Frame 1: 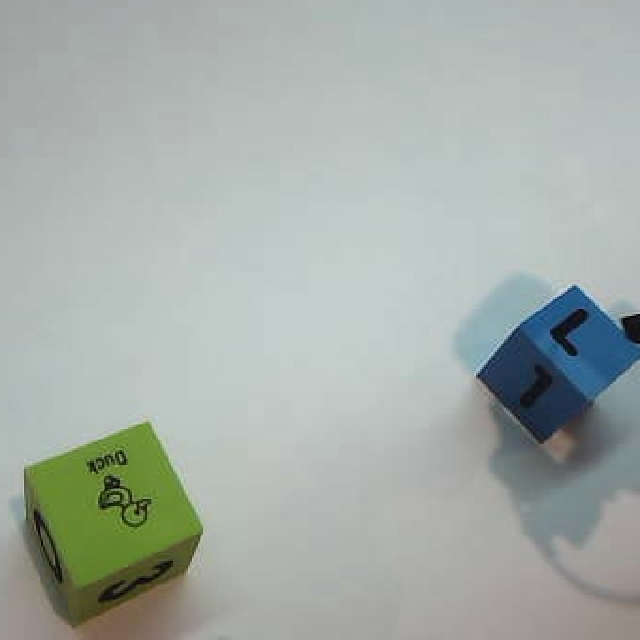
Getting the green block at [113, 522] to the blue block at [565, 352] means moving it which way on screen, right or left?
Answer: Right.
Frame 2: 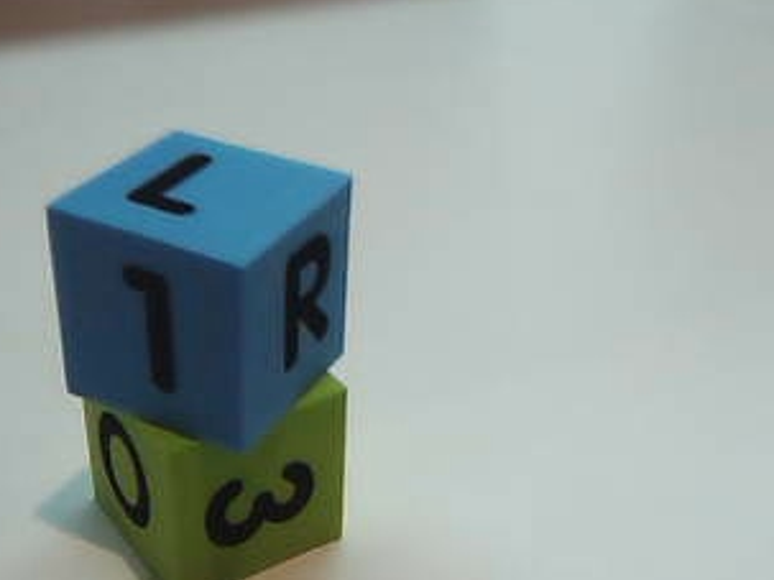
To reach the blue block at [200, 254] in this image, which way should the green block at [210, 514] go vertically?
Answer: Up.
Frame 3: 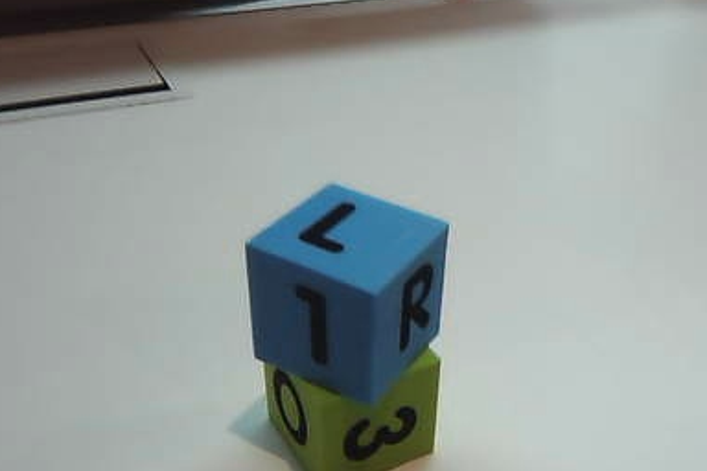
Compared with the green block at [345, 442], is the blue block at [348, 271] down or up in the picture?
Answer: Up.
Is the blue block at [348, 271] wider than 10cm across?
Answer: Nope.
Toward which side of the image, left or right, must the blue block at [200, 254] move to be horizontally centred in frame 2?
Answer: Right.
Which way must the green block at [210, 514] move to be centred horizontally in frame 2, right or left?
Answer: Right.
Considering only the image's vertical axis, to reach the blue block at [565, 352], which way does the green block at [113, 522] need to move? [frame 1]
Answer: Up.
